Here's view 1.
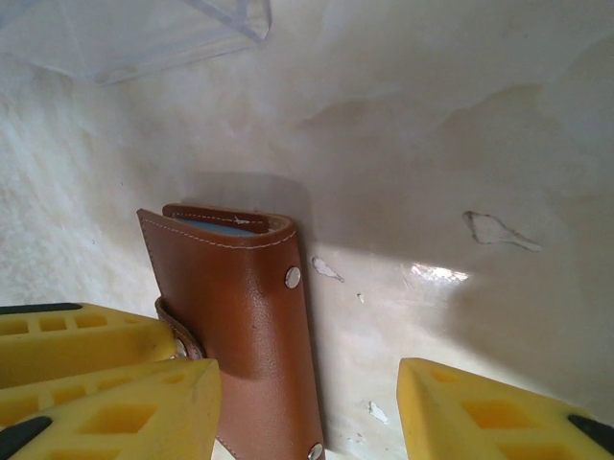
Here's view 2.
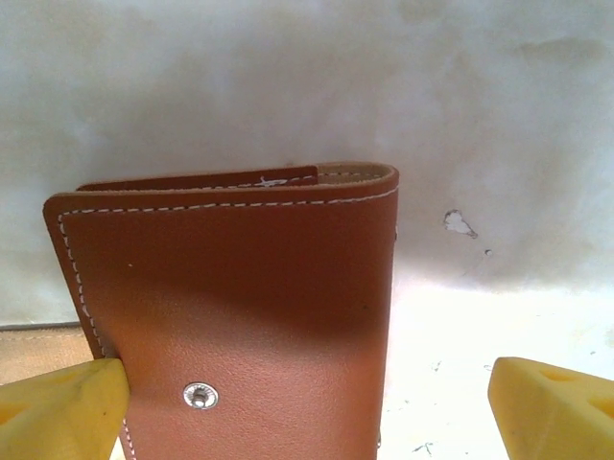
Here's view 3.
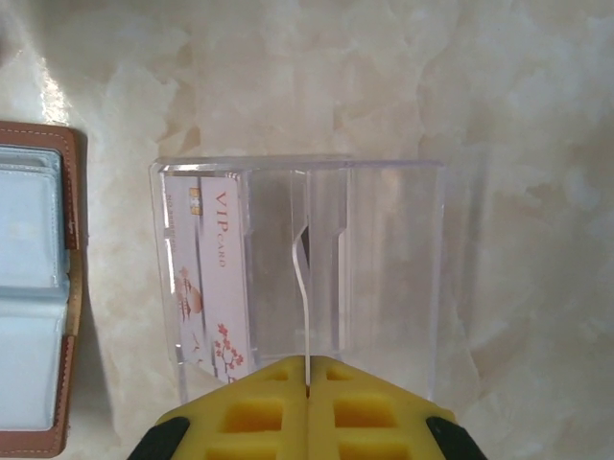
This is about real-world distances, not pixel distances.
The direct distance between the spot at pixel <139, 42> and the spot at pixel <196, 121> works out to 1.6 inches.
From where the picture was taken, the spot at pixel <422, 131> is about 7.3 inches away.
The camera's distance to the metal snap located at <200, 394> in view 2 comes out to 3.7 inches.
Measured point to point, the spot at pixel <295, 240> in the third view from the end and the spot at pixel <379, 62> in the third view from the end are 2.1 inches apart.
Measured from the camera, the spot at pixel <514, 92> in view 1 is 2.8 inches away.
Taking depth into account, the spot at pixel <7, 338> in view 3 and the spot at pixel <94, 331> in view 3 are 1.4 inches apart.
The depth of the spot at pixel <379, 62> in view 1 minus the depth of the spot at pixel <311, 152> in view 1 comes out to -0.8 inches.
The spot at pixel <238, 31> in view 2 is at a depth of 3.1 inches.
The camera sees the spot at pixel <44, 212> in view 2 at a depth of 3.0 inches.
